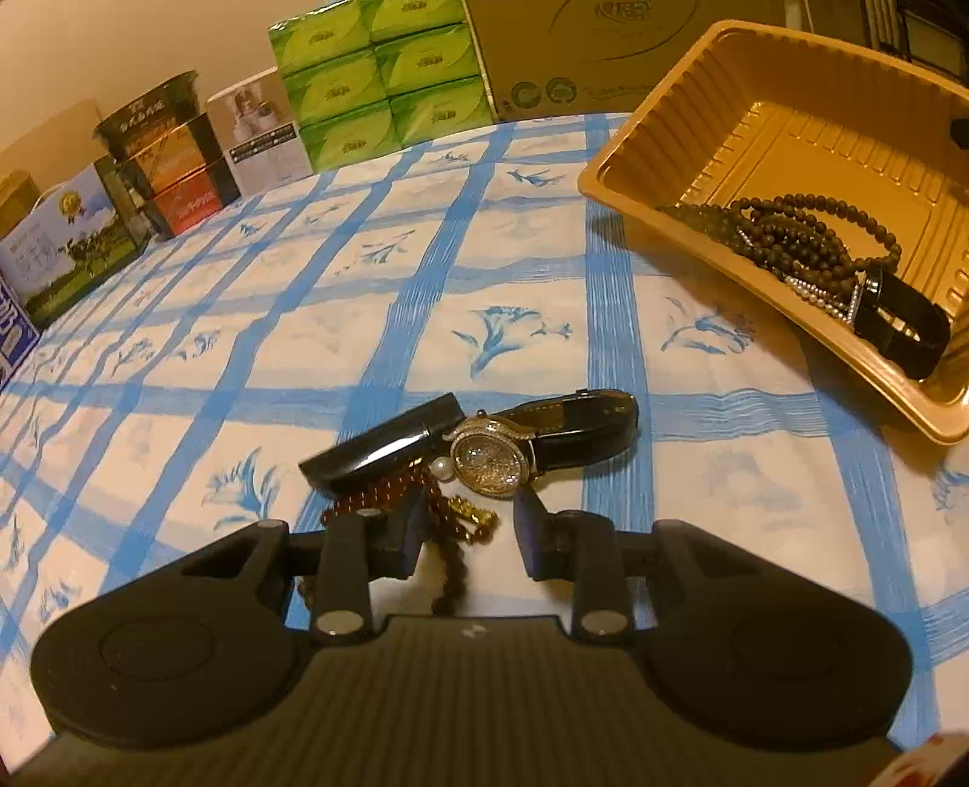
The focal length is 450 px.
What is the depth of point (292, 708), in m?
0.041
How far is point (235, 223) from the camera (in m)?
0.520
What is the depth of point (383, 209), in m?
0.404
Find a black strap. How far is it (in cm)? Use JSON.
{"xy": [583, 427], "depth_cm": 16.0}
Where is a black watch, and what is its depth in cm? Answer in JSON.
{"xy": [499, 452], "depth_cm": 15.6}
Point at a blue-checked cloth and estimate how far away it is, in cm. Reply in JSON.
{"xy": [159, 422], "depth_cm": 25.2}
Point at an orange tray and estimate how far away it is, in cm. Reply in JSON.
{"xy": [762, 110], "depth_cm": 24.9}
